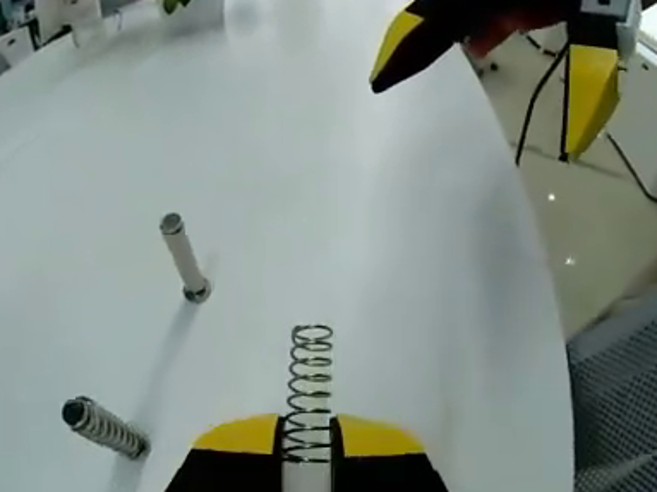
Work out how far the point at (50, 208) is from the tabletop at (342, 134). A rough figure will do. Best guess: 28cm.
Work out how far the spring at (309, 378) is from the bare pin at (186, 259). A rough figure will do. Best guess: 9cm.
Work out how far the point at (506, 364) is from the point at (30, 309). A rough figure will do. Best guess: 31cm.
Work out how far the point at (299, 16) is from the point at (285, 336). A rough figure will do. Best guess: 73cm.
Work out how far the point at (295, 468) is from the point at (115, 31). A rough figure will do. Best guess: 102cm.
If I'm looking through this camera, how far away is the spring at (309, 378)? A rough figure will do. Close to 17cm.
